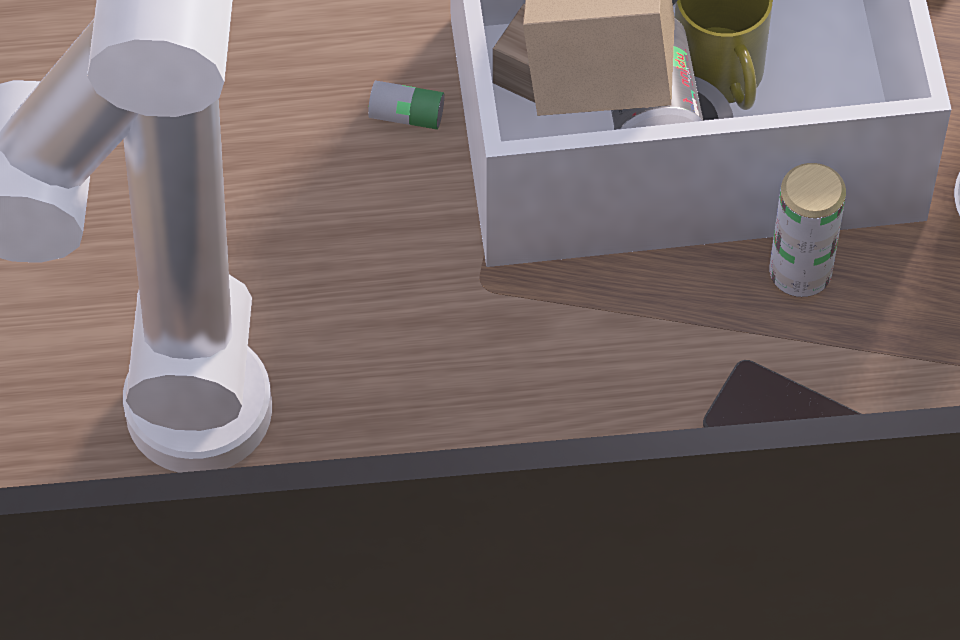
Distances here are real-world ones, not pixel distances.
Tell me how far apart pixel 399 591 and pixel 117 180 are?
0.661m

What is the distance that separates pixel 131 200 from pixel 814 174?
59.2cm

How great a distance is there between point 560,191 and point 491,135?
86 millimetres

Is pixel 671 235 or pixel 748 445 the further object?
pixel 671 235

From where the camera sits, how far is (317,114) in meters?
2.855

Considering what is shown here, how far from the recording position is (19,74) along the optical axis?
2.877 metres

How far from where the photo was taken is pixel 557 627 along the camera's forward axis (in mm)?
2374

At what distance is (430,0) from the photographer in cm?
291.6

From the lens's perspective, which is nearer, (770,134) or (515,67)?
(770,134)

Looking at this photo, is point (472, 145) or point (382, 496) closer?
point (382, 496)

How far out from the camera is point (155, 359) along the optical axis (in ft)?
8.411

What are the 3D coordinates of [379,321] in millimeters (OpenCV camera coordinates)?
(-85, 1, 2749)

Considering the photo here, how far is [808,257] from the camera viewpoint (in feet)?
8.854

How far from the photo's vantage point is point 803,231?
104.95 inches

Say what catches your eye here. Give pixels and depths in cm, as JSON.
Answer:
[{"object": "mug", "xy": [727, 44], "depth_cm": 277.6}, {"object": "can", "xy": [807, 229], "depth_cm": 266.2}]

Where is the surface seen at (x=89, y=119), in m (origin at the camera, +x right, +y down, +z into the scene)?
(-0.271, -0.139, 2.271)

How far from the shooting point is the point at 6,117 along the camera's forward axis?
7.752ft

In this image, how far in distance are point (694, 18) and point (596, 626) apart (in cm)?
69.9
